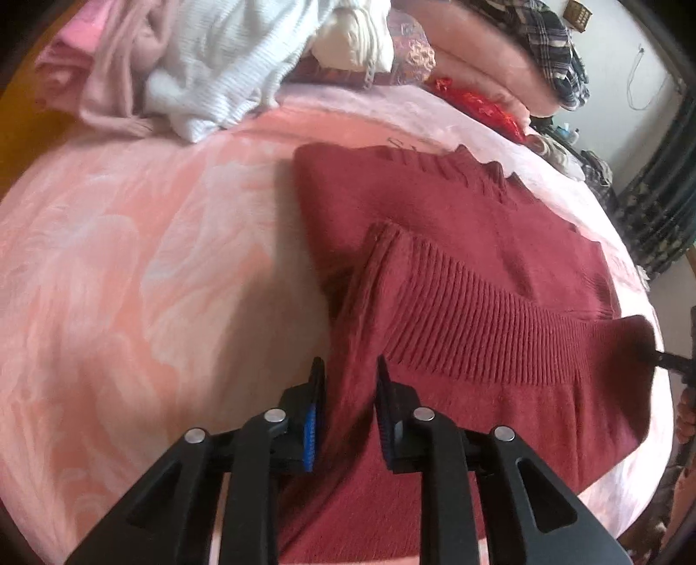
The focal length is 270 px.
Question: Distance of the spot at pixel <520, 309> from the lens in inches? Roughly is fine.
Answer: Roughly 7 inches.

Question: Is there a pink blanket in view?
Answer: Yes

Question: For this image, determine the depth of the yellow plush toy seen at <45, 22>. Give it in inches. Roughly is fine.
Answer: I don't see any yellow plush toy in this image.

